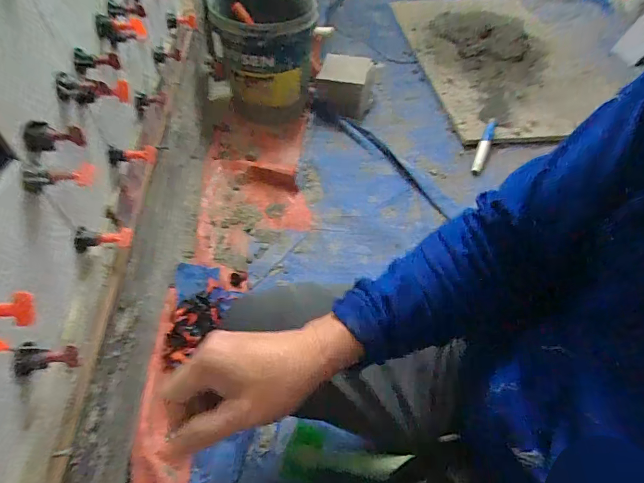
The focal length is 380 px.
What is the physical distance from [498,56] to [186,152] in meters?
1.426

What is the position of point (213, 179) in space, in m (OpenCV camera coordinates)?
(-0.312, -0.178, 1.097)

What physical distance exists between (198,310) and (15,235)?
0.490 metres

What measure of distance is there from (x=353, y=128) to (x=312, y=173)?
0.246m

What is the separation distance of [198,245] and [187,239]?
0.031 metres

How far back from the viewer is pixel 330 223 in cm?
104.1

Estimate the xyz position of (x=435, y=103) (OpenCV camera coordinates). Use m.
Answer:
(0.428, -0.525, 1.454)

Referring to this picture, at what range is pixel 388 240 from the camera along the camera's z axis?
1.015 meters

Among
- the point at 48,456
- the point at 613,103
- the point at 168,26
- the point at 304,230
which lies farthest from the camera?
the point at 304,230

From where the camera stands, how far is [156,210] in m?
0.826

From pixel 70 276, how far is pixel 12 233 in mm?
90

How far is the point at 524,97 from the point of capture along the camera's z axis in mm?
1465

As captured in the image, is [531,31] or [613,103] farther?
[531,31]

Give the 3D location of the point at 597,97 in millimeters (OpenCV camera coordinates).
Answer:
(1141, -596, 1588)

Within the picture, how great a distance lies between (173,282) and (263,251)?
0.225m

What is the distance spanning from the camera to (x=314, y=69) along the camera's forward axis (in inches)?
55.14

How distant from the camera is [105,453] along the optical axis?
55.4cm

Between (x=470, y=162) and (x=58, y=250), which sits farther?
(x=470, y=162)

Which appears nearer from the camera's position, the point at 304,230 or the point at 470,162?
the point at 304,230

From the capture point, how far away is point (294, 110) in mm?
1342

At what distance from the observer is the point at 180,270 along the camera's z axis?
0.866 metres

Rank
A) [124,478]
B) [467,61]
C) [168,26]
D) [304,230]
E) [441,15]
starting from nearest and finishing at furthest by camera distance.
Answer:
[124,478], [168,26], [304,230], [467,61], [441,15]

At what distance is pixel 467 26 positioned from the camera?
68.58 inches
